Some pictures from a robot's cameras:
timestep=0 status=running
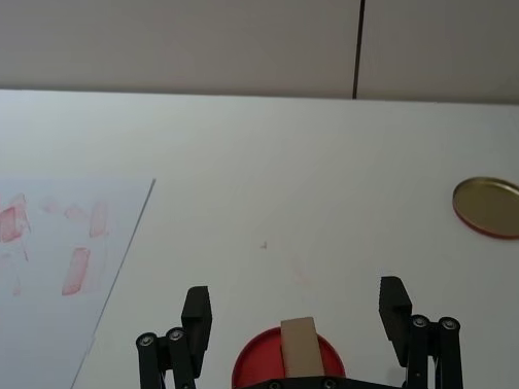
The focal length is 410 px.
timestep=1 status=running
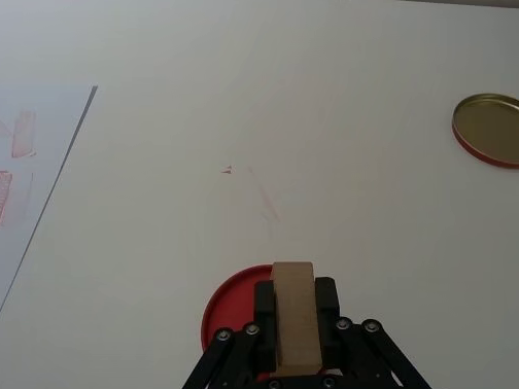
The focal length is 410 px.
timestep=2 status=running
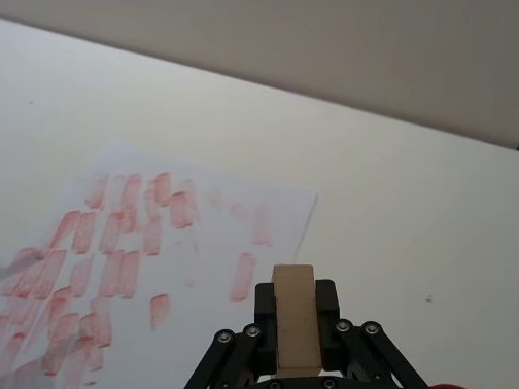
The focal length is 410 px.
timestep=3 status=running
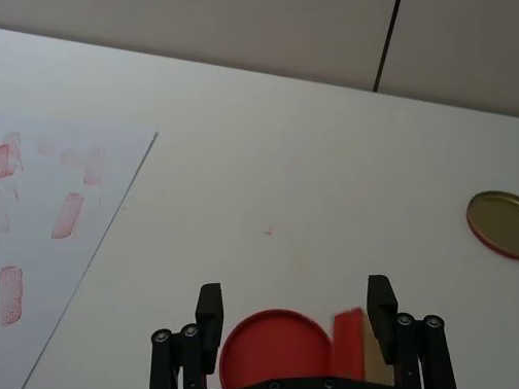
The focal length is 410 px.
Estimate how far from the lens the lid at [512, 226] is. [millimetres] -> 306
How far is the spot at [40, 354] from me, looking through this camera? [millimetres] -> 238
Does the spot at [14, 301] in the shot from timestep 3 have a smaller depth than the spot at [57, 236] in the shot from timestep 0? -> Yes
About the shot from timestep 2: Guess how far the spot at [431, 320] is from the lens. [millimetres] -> 290
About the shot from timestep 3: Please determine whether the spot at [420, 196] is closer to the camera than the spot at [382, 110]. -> Yes
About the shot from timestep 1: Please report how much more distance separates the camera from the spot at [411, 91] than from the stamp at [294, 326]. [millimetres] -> 125
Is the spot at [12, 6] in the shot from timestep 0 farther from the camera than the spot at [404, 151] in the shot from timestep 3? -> Yes
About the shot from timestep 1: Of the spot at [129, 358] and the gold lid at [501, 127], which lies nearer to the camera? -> spot at [129, 358]
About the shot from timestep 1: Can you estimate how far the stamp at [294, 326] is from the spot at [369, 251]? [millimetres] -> 102
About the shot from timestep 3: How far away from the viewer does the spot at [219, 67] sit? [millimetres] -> 436
